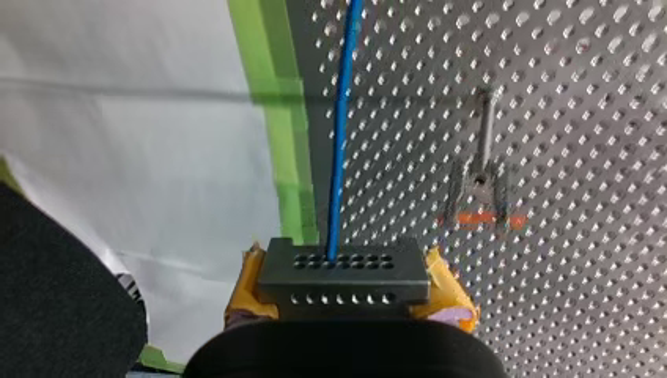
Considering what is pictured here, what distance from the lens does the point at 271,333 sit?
0.087 m

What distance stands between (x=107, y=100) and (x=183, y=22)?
5.45 inches

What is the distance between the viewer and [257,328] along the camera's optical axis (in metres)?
0.088

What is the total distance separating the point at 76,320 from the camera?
0.629 metres

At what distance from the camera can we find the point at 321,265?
5.05 inches

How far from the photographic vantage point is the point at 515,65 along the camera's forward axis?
0.343 m

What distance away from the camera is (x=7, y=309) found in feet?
1.842

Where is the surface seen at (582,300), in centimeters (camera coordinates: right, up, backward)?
(22.8, -9.0, -43.8)

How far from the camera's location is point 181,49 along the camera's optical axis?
16.60 inches

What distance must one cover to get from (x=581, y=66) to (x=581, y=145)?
0.201 ft

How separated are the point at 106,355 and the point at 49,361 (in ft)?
0.274

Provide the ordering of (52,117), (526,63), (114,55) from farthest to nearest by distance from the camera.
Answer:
(52,117) > (114,55) > (526,63)

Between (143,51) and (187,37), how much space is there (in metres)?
0.054

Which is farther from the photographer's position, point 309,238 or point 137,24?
point 309,238

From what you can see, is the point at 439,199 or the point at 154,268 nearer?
the point at 439,199

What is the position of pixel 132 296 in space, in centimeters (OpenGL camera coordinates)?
(-30.1, -14.0, -70.6)

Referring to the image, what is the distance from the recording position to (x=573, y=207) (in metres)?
0.392

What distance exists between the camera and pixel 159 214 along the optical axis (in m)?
0.573

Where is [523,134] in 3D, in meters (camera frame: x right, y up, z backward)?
(0.146, 0.052, -0.369)

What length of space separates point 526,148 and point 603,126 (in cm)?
5.5

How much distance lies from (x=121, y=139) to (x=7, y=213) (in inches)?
8.95

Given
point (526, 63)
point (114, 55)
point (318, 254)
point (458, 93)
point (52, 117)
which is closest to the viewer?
point (318, 254)

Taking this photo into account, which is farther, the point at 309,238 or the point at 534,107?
the point at 309,238
